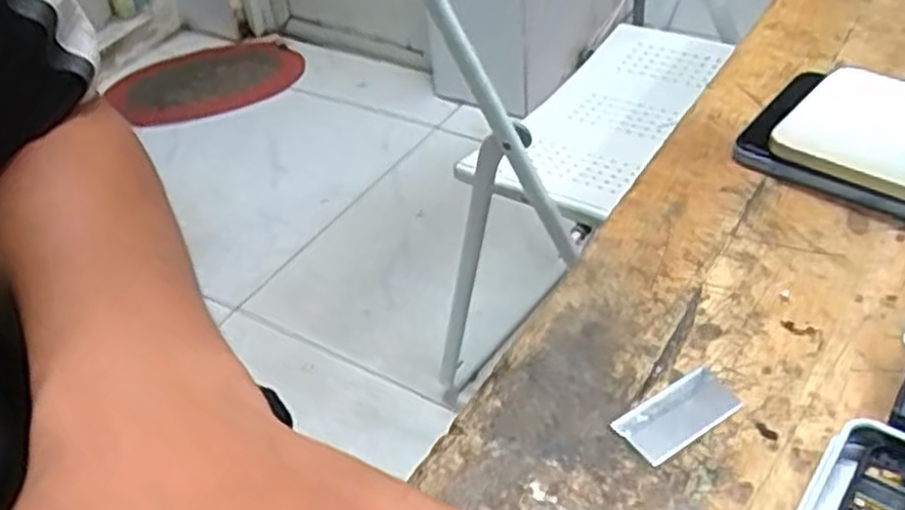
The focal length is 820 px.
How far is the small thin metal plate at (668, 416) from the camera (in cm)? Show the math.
Edges: (631, 446), (722, 383)
Actual size ≈ 3.4 cm
Size in the image = √((722 - 631)² + (446 - 383)²) = 111 px
Distance = focal length × actual size / size in the image = 820 × 3.4 / 111 = 25.1 cm
